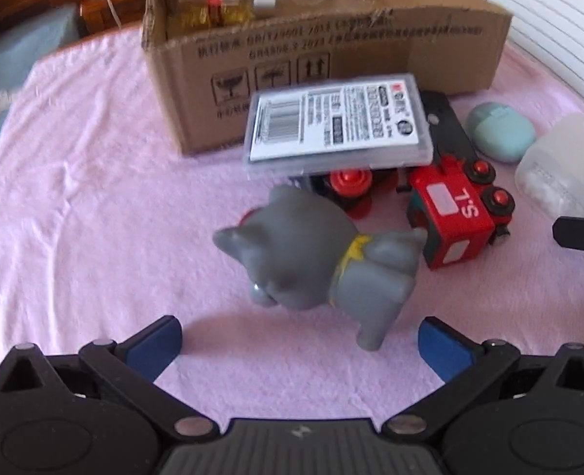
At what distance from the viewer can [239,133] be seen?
8.12 inches

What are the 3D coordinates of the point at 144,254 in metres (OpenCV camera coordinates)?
(-0.075, 0.008, 0.172)

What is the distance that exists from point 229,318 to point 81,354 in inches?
3.01

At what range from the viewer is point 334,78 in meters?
0.196

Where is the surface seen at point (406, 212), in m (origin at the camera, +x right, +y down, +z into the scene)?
(0.059, -0.013, 0.179)

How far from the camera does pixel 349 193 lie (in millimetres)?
162

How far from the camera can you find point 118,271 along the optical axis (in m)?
0.167

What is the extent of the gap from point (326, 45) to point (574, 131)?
6.43 inches

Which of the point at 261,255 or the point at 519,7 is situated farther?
the point at 519,7

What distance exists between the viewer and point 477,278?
0.160m

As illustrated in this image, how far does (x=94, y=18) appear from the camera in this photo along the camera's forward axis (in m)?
0.647

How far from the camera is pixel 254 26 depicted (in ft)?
0.507

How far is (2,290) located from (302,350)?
0.565 feet

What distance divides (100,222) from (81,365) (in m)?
0.121

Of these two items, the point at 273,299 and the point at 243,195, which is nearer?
the point at 273,299

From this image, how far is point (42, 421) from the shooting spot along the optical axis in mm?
51

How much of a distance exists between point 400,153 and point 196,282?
10.8 centimetres

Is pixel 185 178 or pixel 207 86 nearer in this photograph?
pixel 207 86

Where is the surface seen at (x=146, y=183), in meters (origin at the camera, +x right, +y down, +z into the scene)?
(-0.085, -0.031, 0.198)

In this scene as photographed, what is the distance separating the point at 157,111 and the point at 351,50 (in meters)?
0.143

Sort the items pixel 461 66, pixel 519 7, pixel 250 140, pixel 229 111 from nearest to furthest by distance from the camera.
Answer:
1. pixel 250 140
2. pixel 229 111
3. pixel 461 66
4. pixel 519 7

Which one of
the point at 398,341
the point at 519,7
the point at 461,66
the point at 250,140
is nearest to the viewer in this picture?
the point at 398,341

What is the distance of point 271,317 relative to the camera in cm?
15.3
